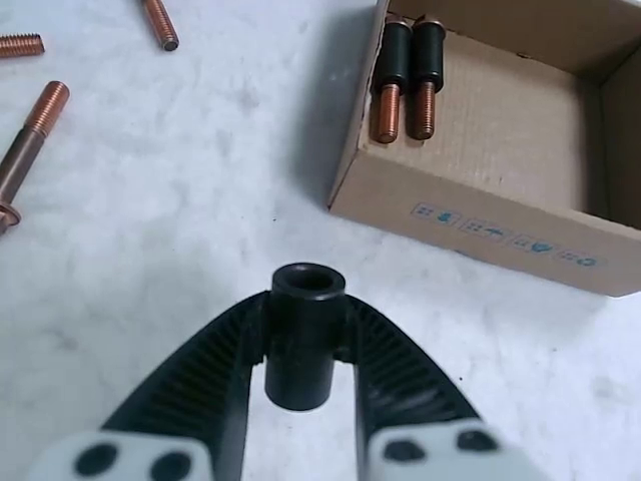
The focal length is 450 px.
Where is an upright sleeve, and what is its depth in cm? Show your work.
Pixel: (303, 336)
Endpoints: (268, 335), (346, 337)
Apparent size = √((346 - 268)² + (337 - 335)²) = 78 px
Real size ≈ 2.2 cm
Distance = focal length · real size / apparent size = 450 · 2.2 / 78 = 12.7 cm
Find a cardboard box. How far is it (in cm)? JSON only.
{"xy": [471, 221], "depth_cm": 19.0}
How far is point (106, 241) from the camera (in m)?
0.185
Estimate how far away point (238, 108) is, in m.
0.223
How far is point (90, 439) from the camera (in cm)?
7.3
